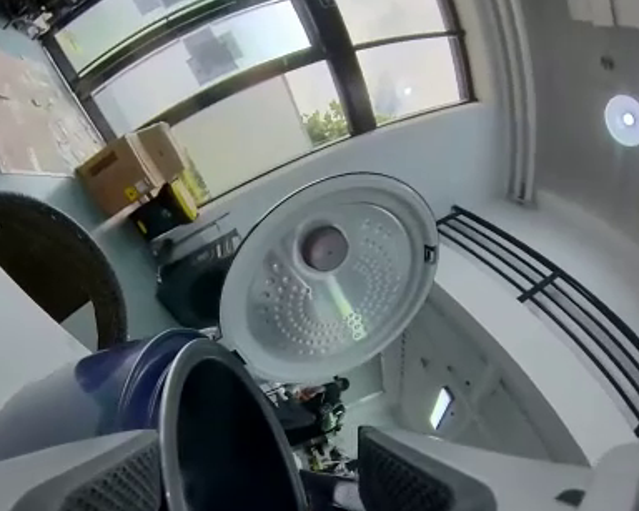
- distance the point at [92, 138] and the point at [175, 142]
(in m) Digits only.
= 0.99
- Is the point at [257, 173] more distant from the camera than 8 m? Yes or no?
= no
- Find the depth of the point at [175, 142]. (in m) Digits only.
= 2.40
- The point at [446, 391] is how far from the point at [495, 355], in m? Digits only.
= 1.63
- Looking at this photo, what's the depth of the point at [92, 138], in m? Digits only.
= 2.08
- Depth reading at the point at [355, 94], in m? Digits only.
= 3.37
